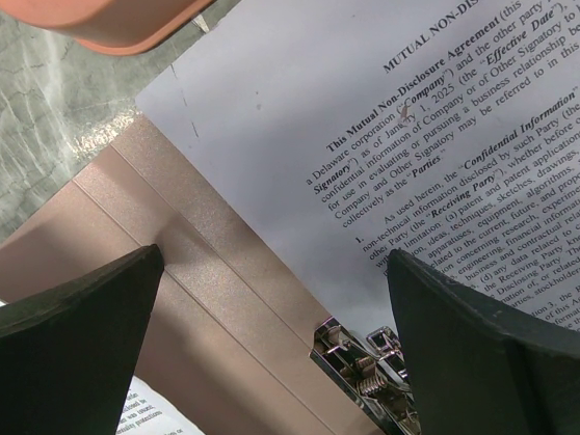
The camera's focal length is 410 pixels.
How far back from the lens is the point at (388, 17)?
[a] 12.4 inches
[b] 4.8 inches
[c] 19.9 inches
[d] 7.7 inches
b
Could you estimate how far the folder at (195, 299) is from the camera?
[a] 25.7 inches
[b] 3.1 inches
[c] 6.3 inches
[d] 12.7 inches
c
distance camera the silver clip at (367, 366)
[a] 3.2 inches
[b] 6.5 inches
[c] 2.3 inches
[d] 4.6 inches
b
Need depth of the point at (347, 121) from the camera.
[a] 8.6 inches
[b] 5.2 inches
b
What's the range from the camera to the point at (179, 393)?
[a] 7.0 inches
[b] 14.4 inches
a
What's the camera depth reading for the point at (3, 404)?
[a] 1.5 inches
[b] 2.7 inches
b
Distance of the folder at (195, 299) relative to the silver clip at (367, 366)?
[a] 2.9 inches
[b] 2.0 inches
[c] 1.3 inches
a
I want to know how far the point at (231, 108) is from the camera.
[a] 5.2 inches
[b] 2.5 inches
a
